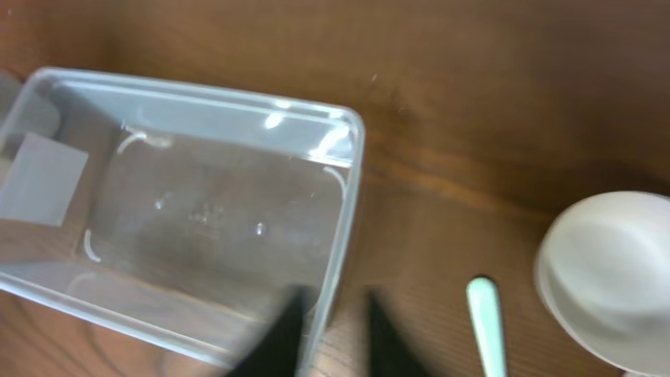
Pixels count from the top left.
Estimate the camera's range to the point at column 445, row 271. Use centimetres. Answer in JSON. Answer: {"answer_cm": 29.1}
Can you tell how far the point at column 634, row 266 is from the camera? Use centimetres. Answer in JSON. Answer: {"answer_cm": 26.1}
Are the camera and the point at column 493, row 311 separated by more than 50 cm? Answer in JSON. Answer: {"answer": false}
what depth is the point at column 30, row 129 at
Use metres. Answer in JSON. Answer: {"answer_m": 0.304}
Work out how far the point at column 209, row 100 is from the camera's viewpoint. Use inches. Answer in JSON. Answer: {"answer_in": 11.1}
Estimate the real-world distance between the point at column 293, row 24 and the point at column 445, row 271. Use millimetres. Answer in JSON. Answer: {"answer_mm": 309}
